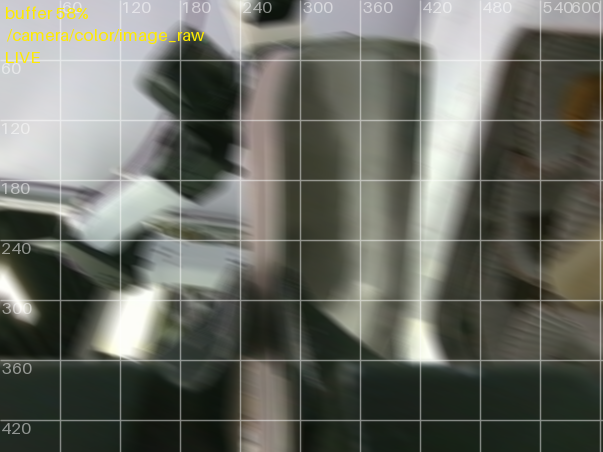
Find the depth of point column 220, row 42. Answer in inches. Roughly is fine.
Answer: ~28 inches
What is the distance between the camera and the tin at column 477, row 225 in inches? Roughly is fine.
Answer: ~11 inches
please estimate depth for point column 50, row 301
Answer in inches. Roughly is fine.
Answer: ~142 inches
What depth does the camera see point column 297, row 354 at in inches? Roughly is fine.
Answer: ~3 inches
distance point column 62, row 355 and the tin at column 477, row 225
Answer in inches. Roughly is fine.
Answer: ~172 inches
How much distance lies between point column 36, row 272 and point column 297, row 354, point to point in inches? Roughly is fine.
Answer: ~153 inches
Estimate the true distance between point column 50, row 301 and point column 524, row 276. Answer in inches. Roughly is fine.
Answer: ~160 inches
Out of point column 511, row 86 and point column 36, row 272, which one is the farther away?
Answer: point column 36, row 272
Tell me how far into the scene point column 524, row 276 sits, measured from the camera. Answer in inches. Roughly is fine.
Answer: ~9 inches
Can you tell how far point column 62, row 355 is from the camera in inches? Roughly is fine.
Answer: ~152 inches
